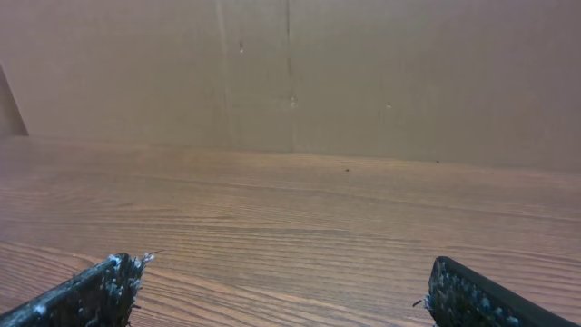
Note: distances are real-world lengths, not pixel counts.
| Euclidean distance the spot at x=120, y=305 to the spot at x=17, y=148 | 968 mm |
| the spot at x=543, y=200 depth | 449 mm |
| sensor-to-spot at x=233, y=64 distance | 613 mm |
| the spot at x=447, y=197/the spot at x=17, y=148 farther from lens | The spot at x=17, y=148 |
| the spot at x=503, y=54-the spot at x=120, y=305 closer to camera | The spot at x=120, y=305 |
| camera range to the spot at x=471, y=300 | 73 mm |
